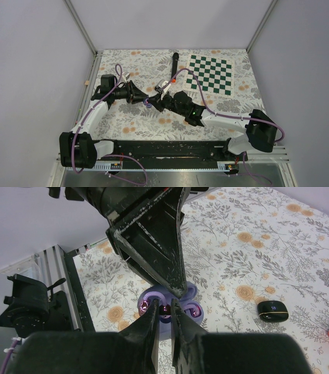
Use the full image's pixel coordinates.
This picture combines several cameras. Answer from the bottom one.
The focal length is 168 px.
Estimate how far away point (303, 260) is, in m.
0.407
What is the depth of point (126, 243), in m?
0.146
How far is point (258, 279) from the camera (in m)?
0.394
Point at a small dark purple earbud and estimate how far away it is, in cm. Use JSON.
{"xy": [164, 311], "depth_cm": 14.3}
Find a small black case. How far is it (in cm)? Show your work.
Pixel: (273, 311)
Opposite edges: (272, 300), (272, 322)
Apparent size = 322 - 300 = 22 px
Physical size: about 4.4 cm
Depth = focal length * physical size / apparent size = 168 * 4.4 / 22 = 33.6 cm
